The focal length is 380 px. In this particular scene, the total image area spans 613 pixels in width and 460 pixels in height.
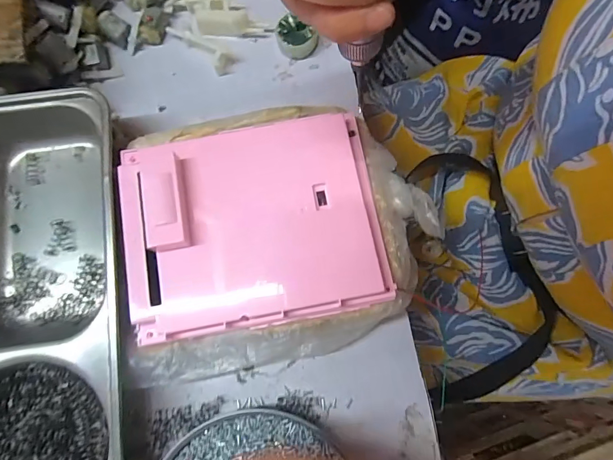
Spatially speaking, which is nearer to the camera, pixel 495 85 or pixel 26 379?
pixel 26 379

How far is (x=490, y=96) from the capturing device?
364 millimetres

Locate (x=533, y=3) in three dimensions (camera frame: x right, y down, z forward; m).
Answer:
(0.336, -0.334, 0.565)

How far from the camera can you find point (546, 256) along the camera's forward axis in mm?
271

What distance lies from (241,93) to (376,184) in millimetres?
141

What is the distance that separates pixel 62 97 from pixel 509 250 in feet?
1.183

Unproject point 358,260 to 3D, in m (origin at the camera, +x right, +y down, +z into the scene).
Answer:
(0.031, 0.019, 0.231)

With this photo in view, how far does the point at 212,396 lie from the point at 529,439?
606 mm

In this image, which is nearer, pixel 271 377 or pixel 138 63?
pixel 271 377

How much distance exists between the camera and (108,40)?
322 millimetres

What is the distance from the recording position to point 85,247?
277 mm

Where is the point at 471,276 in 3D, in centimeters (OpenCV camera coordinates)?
(15.1, 4.3, 35.1)

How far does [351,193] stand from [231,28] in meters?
0.186

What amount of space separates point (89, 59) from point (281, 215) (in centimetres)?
21.5

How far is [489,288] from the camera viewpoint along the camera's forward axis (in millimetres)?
338

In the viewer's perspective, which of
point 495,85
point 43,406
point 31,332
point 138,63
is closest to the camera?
point 43,406

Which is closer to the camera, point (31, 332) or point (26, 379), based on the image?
point (26, 379)

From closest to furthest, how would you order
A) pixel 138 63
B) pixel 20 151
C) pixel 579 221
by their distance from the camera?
pixel 579 221, pixel 20 151, pixel 138 63

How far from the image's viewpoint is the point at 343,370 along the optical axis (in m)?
0.270

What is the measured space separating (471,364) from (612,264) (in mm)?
189

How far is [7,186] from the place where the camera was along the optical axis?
0.928 ft

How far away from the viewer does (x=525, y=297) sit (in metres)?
0.321

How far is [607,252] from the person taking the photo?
0.629ft
